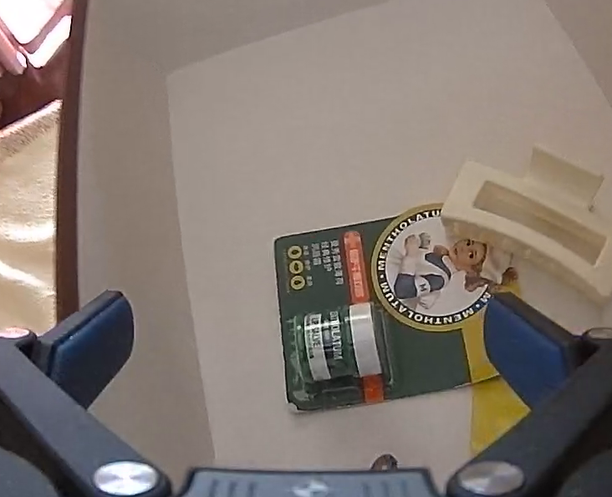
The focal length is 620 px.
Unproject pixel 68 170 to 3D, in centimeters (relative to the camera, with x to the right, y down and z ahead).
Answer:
(-8.9, -2.7, 22.1)

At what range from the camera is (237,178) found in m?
0.335

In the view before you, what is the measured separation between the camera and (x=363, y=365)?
0.839 ft

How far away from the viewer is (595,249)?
25.4 cm

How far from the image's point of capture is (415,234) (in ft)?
0.981

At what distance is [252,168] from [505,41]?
161 mm

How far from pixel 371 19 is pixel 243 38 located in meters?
0.079

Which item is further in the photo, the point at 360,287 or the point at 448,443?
the point at 360,287

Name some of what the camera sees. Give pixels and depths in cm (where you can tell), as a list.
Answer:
- yellow packet (498, 403)
- green Mentholatum blister card (364, 286): 29.4 cm

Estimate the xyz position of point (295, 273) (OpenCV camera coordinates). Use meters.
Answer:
(-0.005, 0.012, 0.304)

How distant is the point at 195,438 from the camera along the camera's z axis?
262 mm

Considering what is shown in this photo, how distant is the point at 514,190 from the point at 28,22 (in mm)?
1598

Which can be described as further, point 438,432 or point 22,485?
point 438,432

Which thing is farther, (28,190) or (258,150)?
(28,190)

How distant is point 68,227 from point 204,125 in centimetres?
16.0

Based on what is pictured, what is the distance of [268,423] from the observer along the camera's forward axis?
0.279 meters

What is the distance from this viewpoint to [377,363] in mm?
255

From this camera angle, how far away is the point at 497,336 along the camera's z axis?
0.437 feet
